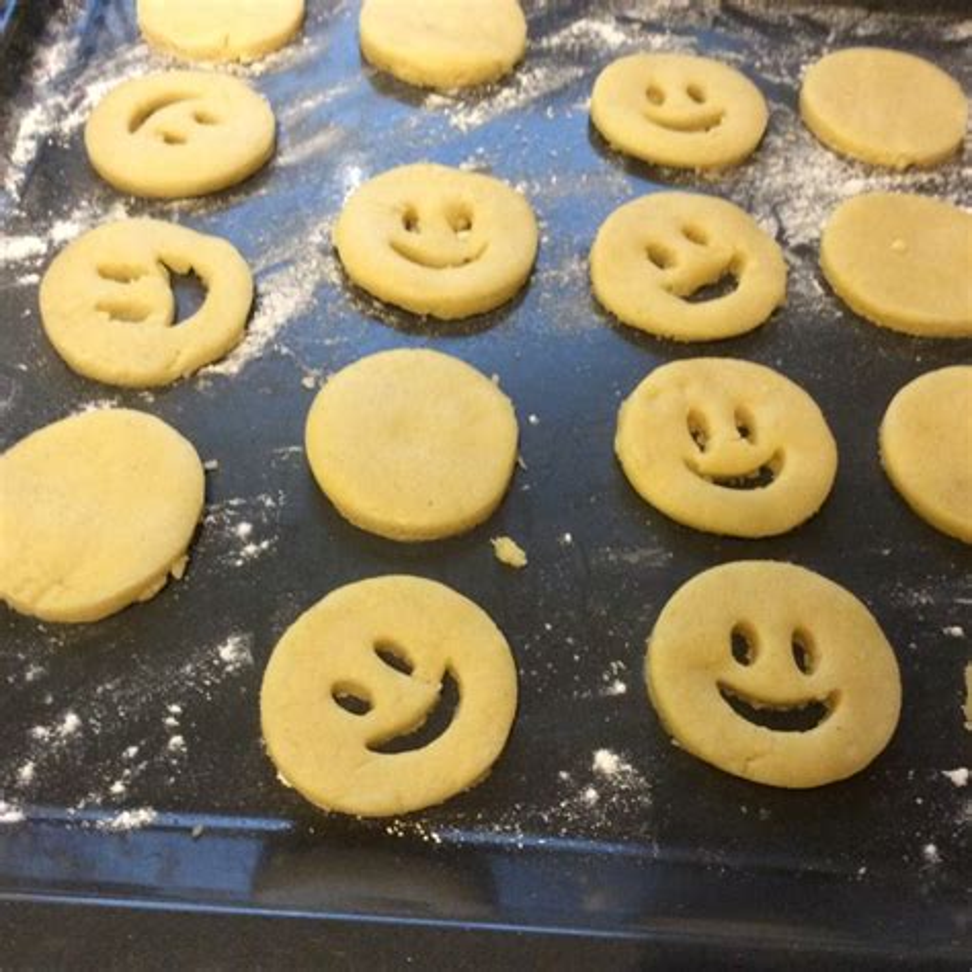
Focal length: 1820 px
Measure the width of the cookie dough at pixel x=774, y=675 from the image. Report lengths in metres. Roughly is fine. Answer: 0.06
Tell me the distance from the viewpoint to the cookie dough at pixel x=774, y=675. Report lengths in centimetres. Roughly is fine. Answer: 45
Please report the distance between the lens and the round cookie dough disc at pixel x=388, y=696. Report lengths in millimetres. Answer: 445
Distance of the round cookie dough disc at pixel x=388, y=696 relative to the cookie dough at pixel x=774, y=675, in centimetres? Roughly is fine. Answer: 10
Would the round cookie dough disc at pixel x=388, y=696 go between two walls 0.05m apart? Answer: No.
